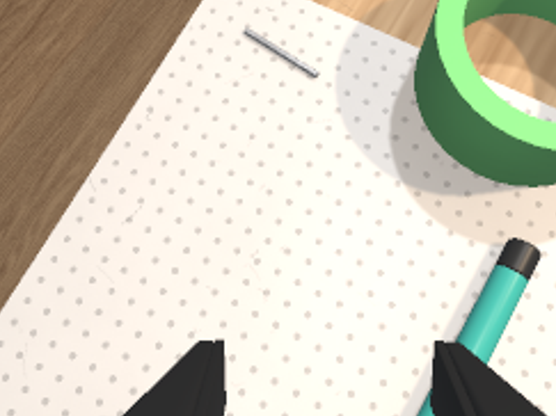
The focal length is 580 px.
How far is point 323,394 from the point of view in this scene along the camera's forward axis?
0.234m

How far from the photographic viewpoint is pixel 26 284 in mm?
250

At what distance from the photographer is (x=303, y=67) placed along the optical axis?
26.3 cm

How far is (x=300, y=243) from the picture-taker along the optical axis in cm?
24.8

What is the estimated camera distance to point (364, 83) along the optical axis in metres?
0.263
